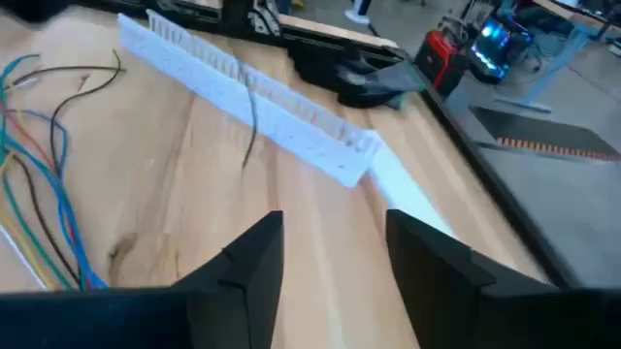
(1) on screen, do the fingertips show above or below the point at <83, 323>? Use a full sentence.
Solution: The fingertips appear above the point at <83, 323> in the photo.
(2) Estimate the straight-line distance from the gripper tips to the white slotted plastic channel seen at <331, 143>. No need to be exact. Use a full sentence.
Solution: The distance separating the white slotted plastic channel seen at <331, 143> from the fingertips is 254 millimeters.
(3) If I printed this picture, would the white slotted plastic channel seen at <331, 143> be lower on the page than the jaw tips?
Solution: No.
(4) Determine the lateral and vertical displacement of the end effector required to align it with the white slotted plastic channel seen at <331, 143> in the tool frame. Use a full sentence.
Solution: Aligning the claw with the white slotted plastic channel seen at <331, 143> in the gripper's own frame takes 15 millimeters to the right and 39 millimeters down.
